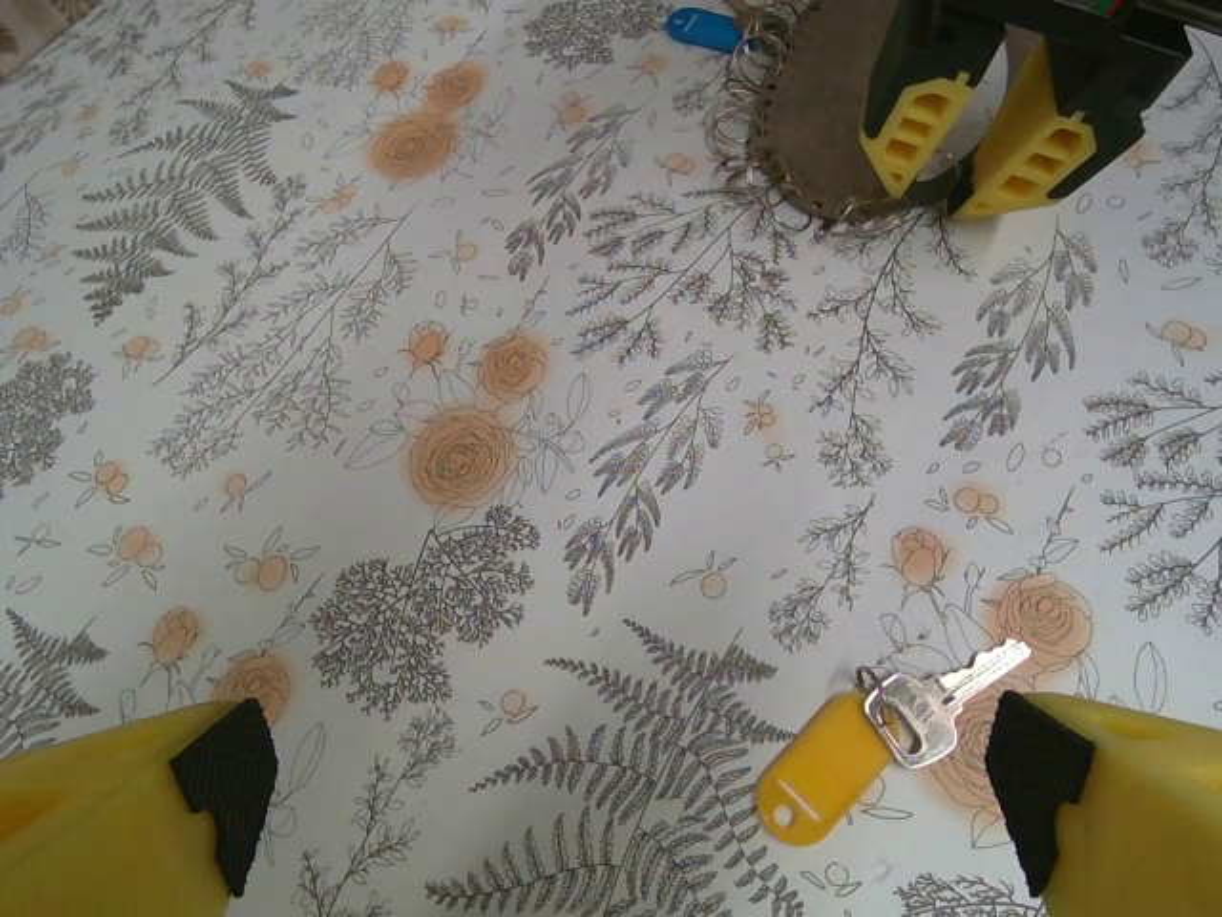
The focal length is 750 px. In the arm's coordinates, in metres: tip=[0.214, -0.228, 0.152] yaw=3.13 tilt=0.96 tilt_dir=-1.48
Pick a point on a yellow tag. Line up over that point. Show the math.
Yellow tag: pixel (835, 763)
Going straight down, the gripper lands at: (698, 805)
Error right in the picture ≈ 0.040 m
Error up in the picture ≈ 0.010 m
Picture right, in the arm's axes = (cos(yaw), sin(yaw)) = (cos(3.13), sin(3.13)) = (-1.000, 0.012)
Picture up, in the arm's axes = (-sin(yaw), cos(yaw)) = (-0.012, -1.000)
Move = error right × picture right + error up × picture up = 0.040 × (-1.000, 0.012) + 0.010 × (-0.012, -1.000) = (-0.040, -0.010) m
New position = tip + move = (0.214, -0.228) + (-0.040, -0.010) = (0.174, -0.238) m
Length of the move = √((-0.040)² + (-0.010)²) = 0.041 m
Already lined up (within 0.02 m)? 0.041 ≥ 0.02, so no
